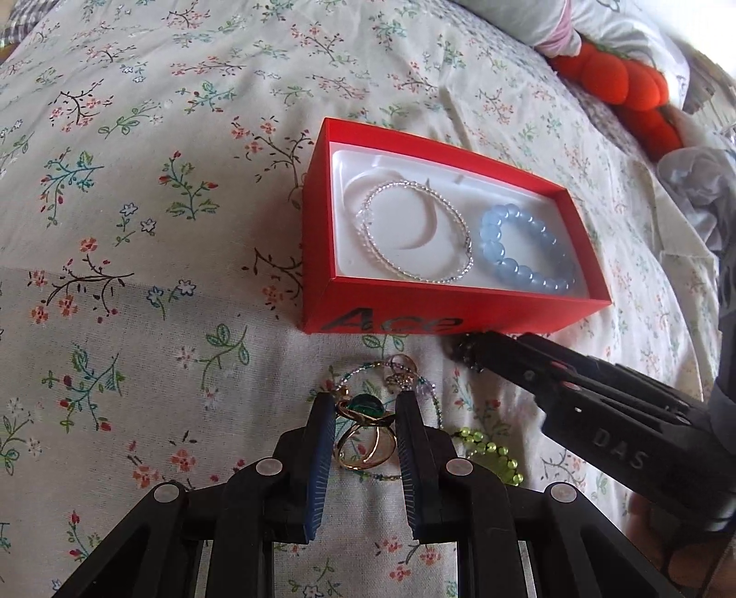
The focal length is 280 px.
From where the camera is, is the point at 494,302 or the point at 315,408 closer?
the point at 315,408

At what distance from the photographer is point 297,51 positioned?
263 millimetres

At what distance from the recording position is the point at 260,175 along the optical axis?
181 mm

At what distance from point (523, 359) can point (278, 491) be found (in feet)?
0.385

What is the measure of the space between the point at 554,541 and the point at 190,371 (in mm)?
148

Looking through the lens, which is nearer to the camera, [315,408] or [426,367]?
[315,408]

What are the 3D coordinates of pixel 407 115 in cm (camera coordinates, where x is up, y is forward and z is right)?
(16.7, 25.6, 3.4)

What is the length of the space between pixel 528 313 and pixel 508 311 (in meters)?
0.016

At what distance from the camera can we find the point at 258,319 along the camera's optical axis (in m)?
0.155

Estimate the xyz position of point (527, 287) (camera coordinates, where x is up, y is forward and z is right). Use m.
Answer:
(0.013, 0.173, 0.088)

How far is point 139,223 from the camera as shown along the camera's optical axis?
14.3 centimetres

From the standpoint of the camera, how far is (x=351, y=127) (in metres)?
0.153

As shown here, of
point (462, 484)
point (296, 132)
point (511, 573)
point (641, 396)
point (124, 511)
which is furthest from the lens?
point (296, 132)

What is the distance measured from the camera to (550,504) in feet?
0.203

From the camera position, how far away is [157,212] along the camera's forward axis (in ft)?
0.489

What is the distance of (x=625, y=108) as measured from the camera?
1.758 feet

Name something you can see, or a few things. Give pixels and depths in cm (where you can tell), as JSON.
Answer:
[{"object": "red box", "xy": [414, 317], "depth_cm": 16.0}, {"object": "thin beaded chain", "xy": [372, 365]}, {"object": "green stone", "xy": [366, 409]}, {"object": "green bead bracelet", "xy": [492, 452]}, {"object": "silver bangle", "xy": [416, 229]}, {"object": "blue bead bracelet", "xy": [525, 255]}]

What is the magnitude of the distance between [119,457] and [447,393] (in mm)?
172
